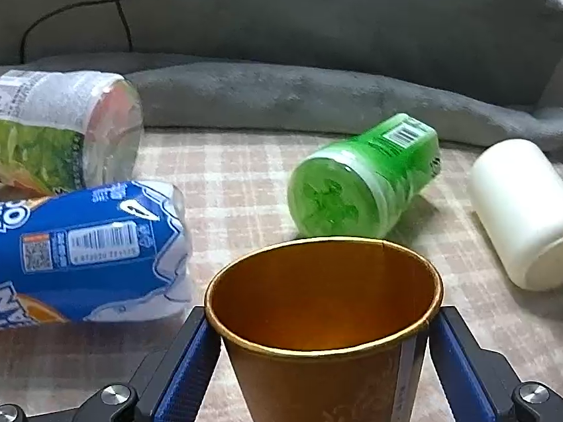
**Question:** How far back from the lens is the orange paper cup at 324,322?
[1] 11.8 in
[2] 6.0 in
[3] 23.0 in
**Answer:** [2]

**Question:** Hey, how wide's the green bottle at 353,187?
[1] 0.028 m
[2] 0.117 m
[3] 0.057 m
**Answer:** [3]

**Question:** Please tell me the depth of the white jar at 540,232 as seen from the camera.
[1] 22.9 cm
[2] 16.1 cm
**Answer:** [1]

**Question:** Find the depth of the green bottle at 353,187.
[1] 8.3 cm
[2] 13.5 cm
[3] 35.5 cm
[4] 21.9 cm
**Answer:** [4]

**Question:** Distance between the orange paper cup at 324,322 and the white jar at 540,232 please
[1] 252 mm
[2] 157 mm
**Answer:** [2]

